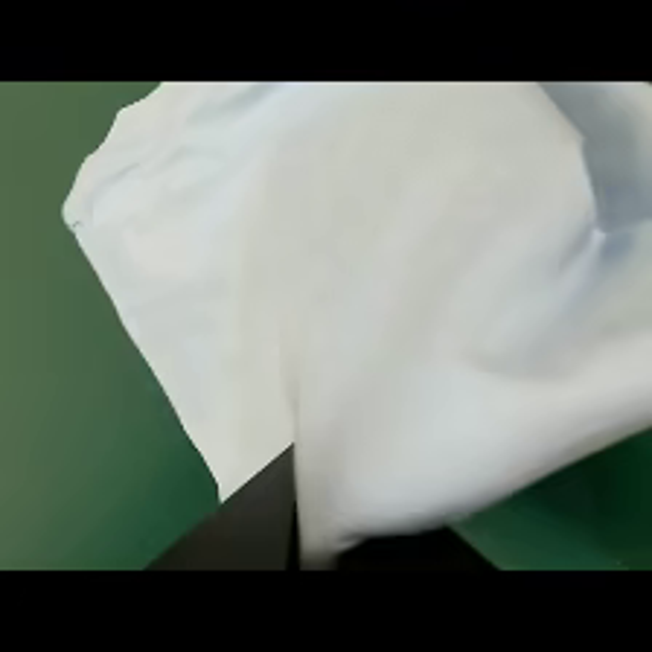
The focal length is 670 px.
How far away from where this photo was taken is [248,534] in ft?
0.380

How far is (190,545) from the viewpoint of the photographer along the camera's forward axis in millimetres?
113
